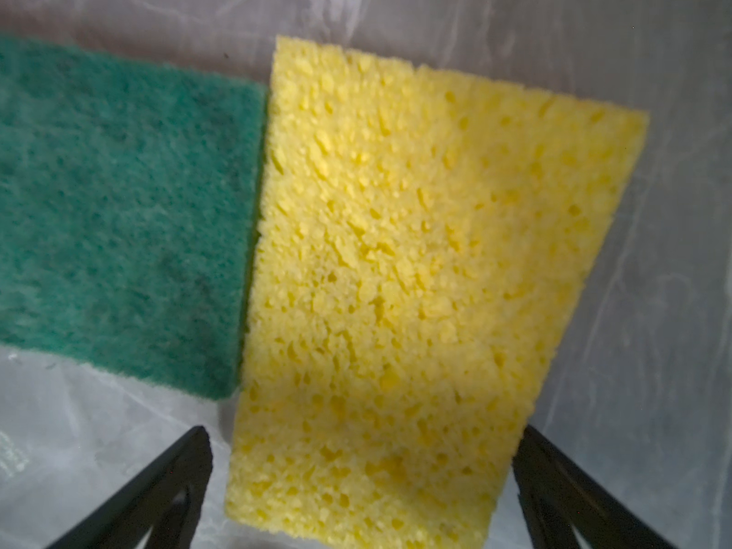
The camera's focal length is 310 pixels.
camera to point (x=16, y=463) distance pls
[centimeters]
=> 11.2 centimeters
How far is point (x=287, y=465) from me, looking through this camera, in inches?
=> 3.4 inches
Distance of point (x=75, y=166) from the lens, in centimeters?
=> 6.7 centimeters
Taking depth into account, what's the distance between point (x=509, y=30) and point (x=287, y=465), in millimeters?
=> 121 millimeters
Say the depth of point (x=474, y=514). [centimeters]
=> 8.8 centimeters
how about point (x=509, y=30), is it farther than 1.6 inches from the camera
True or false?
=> True
